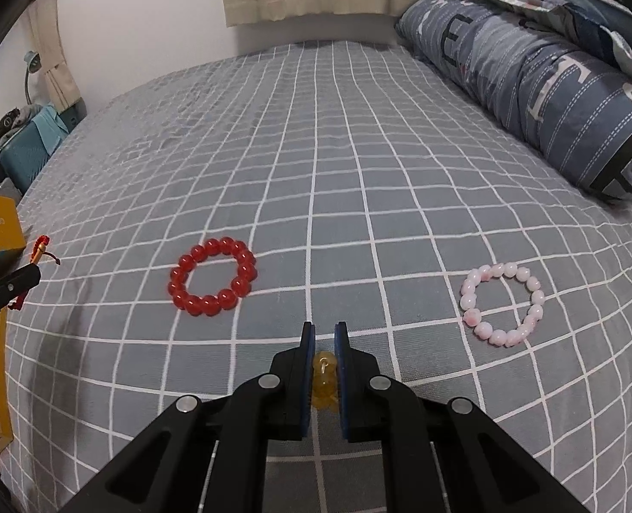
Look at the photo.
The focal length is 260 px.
Which is nearer in depth, pixel [402, 289] or pixel [472, 110]?
[A] pixel [472, 110] [B] pixel [402, 289]
Answer: B
From the camera, how far is pixel [194, 335]?
[A] 10.1 centimeters [B] 16.3 centimeters
Answer: B
How far away from the viewer does pixel [528, 201] sit?
[A] 21.7 centimeters [B] 72.4 centimeters [C] 39.7 centimeters [D] 11.9 centimeters
Answer: A
Is pixel [192, 377] further away from the camera than pixel [193, 260]?
[A] No [B] Yes
Answer: A
please estimate depth for pixel [434, 388]
[A] 7.2 centimeters [B] 12.8 centimeters
Answer: B
I want to know how far pixel [192, 377] is from pixel [434, 388].
[A] 14.9 centimeters [B] 145.4 centimeters [C] 31.9 centimeters [D] 68.1 centimeters
Answer: A
